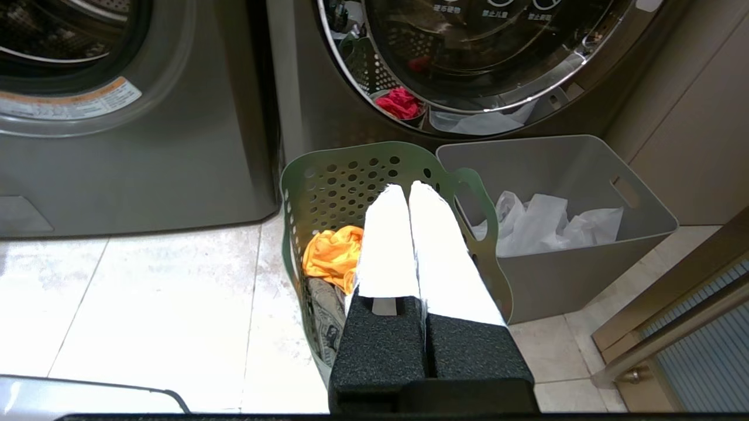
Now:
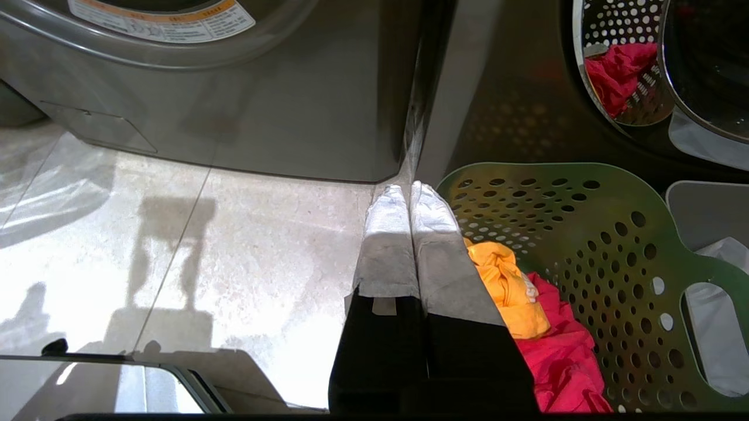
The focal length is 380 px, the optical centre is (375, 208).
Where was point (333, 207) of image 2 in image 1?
[227, 247]
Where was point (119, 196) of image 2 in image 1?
[13, 278]
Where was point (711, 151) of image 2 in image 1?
[452, 125]
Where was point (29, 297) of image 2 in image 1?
out of view
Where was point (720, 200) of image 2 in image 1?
[475, 156]
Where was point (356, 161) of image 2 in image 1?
[239, 200]
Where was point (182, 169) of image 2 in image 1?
[80, 244]
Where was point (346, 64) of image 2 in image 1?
[212, 112]
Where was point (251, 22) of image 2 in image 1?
[138, 94]
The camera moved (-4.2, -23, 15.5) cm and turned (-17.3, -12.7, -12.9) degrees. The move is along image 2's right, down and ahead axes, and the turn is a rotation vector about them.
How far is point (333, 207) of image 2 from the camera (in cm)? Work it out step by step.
In image 1: (227, 247)
Lens distortion: small
Without the rotation = (227, 247) rotated by (17.3, 12.7, 12.9) degrees = (323, 109)
Disparity in y = 109 - 207 = -98 px
Pixels from centre = 109 - 208 = -99 px
Depth = (focal length * move down - pixels from centre * move ahead) / disparity = (380 * (-23) - (-99) * 15.5) / (-98) = (-8740 - (-1534.5)) / (-98) = -7205.5 / (-98) = 73.5 cm
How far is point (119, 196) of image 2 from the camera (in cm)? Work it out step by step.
In image 1: (13, 278)
Lens distortion: small
Without the rotation = (13, 278) rotated by (17.3, 12.7, 12.9) degrees = (149, 98)
Disparity in y = 98 - 196 = -98 px
Pixels from centre = 98 - 208 = -110 px
Depth = (focal length * move down - pixels from centre * move ahead) / disparity = (380 * (-23) - (-110) * 15.5) / (-98) = (-8740 - (-1705)) / (-98) = -7035 / (-98) = 71.8 cm
